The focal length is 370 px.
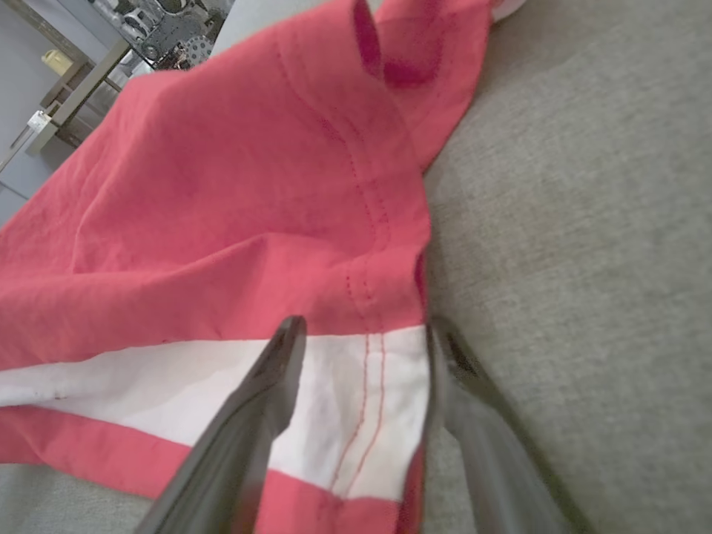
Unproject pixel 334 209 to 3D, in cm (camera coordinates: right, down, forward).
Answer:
(-0.8, -2.0, 12.8)

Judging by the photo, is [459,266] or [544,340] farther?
[459,266]

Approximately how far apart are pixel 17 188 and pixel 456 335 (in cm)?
270.6

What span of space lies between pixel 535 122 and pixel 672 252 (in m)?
0.056

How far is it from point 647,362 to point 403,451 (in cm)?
5.6

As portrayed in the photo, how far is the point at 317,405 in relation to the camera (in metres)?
0.104

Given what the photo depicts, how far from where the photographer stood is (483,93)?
0.428ft

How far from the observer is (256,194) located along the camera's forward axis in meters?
0.135

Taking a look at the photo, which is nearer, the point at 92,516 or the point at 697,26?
the point at 697,26

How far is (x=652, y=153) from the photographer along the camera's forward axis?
87 mm

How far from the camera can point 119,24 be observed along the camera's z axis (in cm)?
297.6

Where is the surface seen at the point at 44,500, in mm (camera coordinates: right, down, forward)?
(-158, 118, 171)

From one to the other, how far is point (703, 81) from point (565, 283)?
6.3cm

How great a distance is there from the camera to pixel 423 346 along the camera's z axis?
9.7 centimetres

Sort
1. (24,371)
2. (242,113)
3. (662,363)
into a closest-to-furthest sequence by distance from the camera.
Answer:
(662,363)
(242,113)
(24,371)

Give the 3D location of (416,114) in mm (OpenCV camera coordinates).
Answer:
(22, -54, 134)

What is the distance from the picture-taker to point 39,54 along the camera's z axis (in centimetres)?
279.3

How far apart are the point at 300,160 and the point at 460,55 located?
2.60 inches

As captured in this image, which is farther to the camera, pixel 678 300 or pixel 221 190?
pixel 221 190

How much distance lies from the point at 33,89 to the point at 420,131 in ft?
11.962

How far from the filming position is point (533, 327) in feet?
0.273

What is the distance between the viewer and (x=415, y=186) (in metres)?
0.115

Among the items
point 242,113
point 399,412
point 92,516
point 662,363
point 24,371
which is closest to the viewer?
point 662,363
